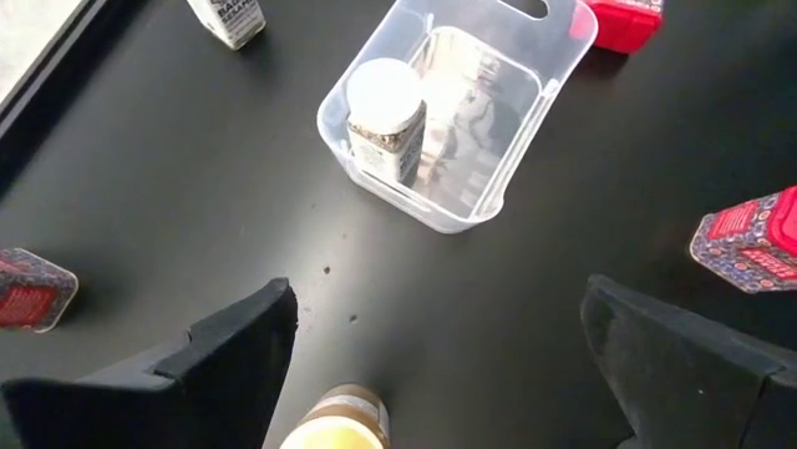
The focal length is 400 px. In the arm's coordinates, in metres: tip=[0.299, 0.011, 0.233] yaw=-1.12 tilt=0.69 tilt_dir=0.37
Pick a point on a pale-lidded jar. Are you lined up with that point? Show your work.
Pale-lidded jar: at (334, 425)
Going straight down, the gripper lands at: (397, 347)
Offset right in the image: about -0.039 m
Offset up in the image: about -0.046 m
Image right, in the arm's axes = (cos(yaw), sin(yaw)) = (cos(-1.12), sin(-1.12)) = (0.436, -0.900)
Image up, in the arm's axes = (-sin(yaw), cos(yaw)) = (0.900, 0.436)
Move = offset right * image right + offset up * image up = -0.039 * (0.436, -0.900) + (-0.046) * (0.900, 0.436) = (-0.058, 0.015) m
Target = tip + move = (0.299, 0.011) + (-0.058, 0.015) = (0.241, 0.026) m
Length of the move = sqrt((-0.058)^2 + 0.015^2) = 0.060 m
Lined up (within 0.02 m)? 0.060 >= 0.02, so no
